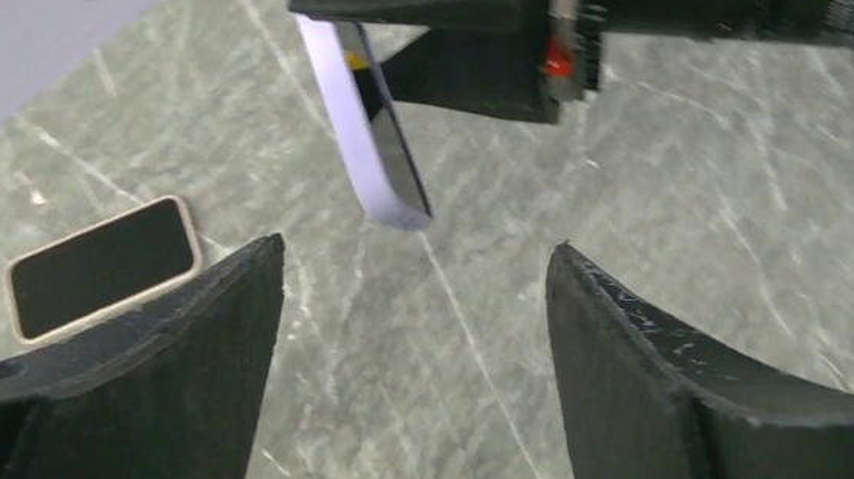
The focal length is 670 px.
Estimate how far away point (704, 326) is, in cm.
50.5
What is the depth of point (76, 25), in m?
0.607
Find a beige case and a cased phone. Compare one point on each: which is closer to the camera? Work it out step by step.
Beige case: pixel (104, 267), depth ~ 53.4 cm
Cased phone: pixel (337, 64), depth ~ 22.1 cm
Comparison: 22.1 < 53.4
Answer: cased phone
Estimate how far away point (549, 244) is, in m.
0.536
